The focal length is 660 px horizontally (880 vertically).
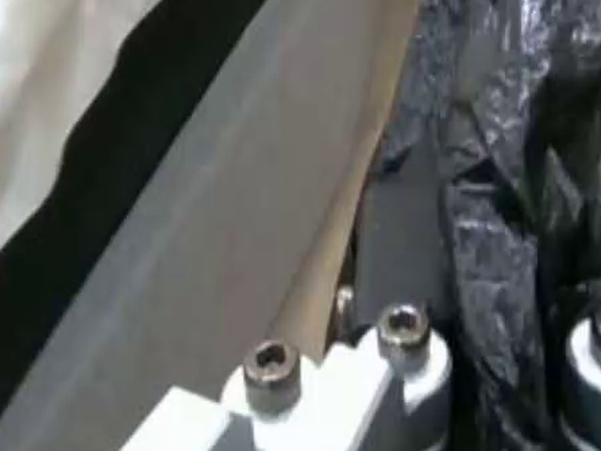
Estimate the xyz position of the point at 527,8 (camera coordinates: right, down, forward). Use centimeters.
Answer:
(4.0, -2.9, 11.1)

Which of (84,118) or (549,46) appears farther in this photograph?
(84,118)

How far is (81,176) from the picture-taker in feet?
1.530

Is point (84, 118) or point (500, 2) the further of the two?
point (84, 118)

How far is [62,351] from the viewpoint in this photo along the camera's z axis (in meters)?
0.460

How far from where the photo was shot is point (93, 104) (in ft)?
1.525

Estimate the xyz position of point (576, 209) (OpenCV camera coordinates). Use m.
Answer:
(0.048, -0.002, 0.108)

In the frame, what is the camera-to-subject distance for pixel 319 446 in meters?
0.081

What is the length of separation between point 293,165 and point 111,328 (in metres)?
0.245

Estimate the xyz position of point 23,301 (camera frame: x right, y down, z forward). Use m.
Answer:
(-0.167, 0.034, 0.438)

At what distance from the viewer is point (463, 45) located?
119 millimetres

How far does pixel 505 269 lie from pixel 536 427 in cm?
1.9

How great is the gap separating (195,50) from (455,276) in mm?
493

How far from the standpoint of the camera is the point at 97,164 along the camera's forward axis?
480 millimetres

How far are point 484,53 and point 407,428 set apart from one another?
0.167ft

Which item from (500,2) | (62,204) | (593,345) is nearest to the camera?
(593,345)

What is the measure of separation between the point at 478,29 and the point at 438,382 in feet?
0.165

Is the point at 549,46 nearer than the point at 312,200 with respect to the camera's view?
Yes

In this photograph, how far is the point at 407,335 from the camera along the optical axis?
0.316ft

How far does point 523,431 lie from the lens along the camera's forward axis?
0.314 feet

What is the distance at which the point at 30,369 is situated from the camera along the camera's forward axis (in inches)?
17.74

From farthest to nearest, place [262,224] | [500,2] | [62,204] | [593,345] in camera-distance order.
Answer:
[262,224], [62,204], [500,2], [593,345]

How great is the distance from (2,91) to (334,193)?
0.437 meters
